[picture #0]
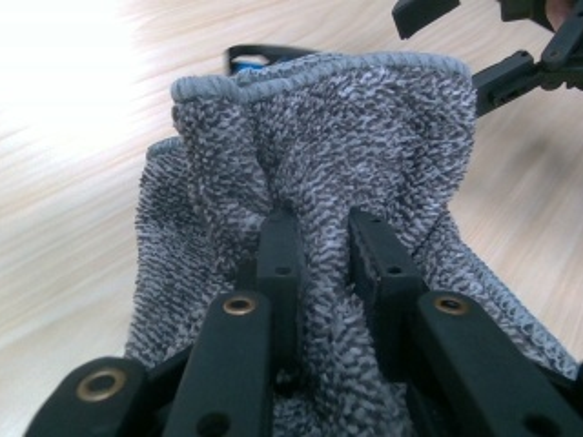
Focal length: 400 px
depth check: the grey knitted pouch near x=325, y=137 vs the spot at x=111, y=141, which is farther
The spot at x=111, y=141
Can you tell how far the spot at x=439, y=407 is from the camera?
6.5 cm
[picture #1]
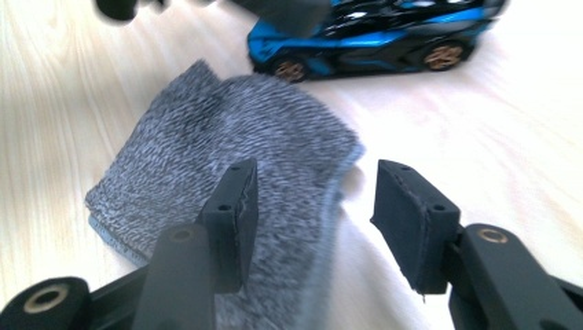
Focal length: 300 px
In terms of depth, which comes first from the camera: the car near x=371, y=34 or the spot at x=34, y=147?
The car near x=371, y=34
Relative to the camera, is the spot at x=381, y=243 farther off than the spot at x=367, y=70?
No
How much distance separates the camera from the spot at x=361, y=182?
15.6 cm
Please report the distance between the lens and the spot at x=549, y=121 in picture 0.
33.6 cm
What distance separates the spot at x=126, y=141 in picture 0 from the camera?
22.2 cm
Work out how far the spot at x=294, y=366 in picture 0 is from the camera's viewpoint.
7.7 cm
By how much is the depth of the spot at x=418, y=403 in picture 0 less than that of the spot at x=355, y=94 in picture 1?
11.5 cm
